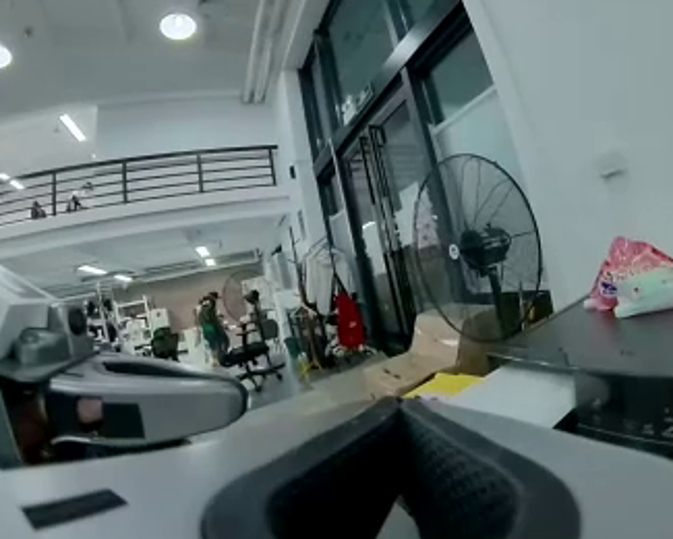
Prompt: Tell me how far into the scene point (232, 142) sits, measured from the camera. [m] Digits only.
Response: 5.261

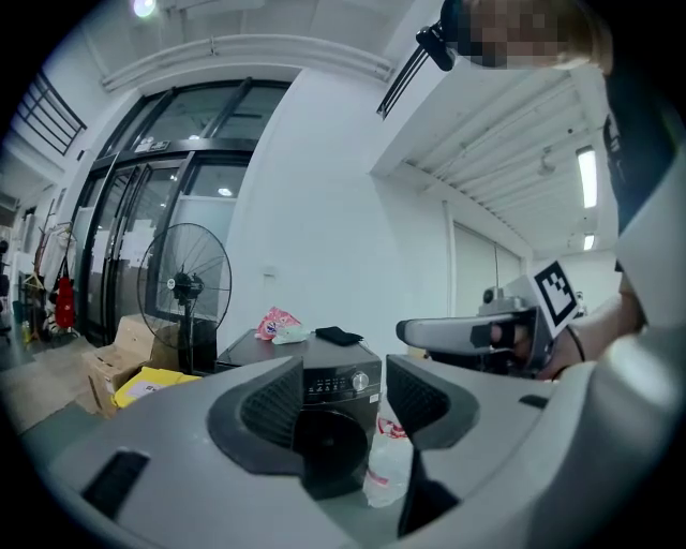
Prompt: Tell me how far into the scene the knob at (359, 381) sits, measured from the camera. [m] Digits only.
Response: 0.509

